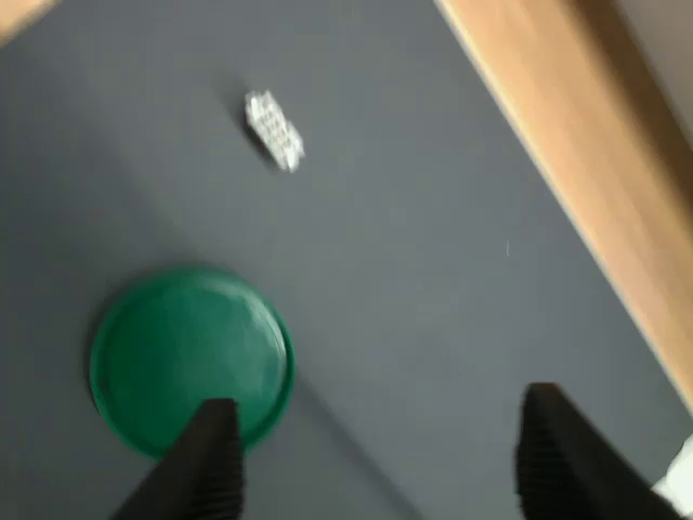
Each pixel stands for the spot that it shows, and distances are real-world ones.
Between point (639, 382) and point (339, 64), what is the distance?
0.746 feet

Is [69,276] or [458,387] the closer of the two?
[69,276]

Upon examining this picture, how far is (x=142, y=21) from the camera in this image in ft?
0.908

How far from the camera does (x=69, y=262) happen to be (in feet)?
0.930

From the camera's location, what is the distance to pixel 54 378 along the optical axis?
0.946 feet

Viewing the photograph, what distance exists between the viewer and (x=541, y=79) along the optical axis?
318mm

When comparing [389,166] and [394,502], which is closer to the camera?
[394,502]

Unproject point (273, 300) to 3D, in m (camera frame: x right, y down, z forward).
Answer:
(-0.034, 0.019, 0.304)

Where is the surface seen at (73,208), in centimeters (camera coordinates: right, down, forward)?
(-11.6, -2.2, 28.1)

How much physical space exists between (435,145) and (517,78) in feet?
0.167

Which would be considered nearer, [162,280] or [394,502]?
[394,502]

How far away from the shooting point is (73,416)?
29.2 centimetres

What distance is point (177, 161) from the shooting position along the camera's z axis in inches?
11.31

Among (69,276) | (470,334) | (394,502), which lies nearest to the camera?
(394,502)

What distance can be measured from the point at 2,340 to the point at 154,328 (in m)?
0.062

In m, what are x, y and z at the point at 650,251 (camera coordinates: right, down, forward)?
(0.157, -0.004, 0.343)

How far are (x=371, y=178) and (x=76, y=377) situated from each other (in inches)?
6.25

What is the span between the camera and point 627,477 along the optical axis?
0.087m

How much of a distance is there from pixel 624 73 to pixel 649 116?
0.026m

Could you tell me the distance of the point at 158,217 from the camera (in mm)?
289

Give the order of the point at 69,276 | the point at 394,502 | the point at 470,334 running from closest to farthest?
the point at 394,502 < the point at 69,276 < the point at 470,334

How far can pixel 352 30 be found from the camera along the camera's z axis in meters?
0.295

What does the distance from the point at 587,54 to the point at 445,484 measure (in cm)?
25.4
